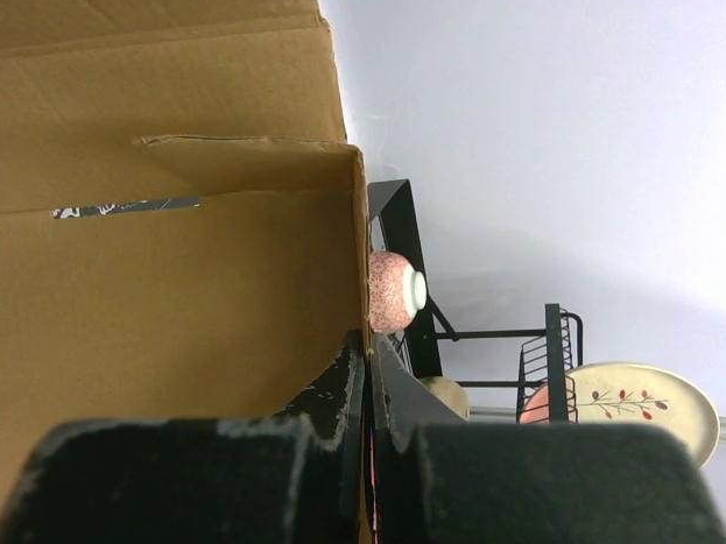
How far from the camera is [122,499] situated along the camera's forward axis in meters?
0.030

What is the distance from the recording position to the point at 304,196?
0.178 metres

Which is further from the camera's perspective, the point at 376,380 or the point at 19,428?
the point at 19,428

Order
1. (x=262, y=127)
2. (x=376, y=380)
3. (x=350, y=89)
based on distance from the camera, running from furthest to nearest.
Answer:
(x=350, y=89) > (x=262, y=127) > (x=376, y=380)

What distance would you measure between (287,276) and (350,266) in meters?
0.025

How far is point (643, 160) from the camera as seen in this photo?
51.5cm

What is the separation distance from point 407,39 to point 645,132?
11.37 inches

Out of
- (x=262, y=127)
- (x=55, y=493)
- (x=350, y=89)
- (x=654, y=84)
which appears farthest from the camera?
(x=350, y=89)

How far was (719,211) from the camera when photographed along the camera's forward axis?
1.690 ft

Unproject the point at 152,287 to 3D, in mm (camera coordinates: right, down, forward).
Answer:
(-86, 6, 186)

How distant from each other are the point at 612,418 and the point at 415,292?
0.268 m

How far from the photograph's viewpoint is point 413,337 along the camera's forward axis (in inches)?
27.82

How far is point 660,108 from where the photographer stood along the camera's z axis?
1.588ft

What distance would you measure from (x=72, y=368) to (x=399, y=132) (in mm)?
497

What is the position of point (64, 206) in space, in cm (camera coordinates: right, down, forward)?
(-12.6, -2.8, 19.4)

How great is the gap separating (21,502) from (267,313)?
149 millimetres

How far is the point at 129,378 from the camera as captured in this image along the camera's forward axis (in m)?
0.184

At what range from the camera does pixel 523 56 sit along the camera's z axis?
0.502 m

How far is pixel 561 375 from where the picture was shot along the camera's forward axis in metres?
0.472

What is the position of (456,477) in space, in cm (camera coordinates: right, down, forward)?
(0.6, 1.4, 3.1)

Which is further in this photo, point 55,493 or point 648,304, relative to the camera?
point 648,304

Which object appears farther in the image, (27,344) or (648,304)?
(648,304)

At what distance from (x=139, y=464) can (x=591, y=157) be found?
23.47 inches
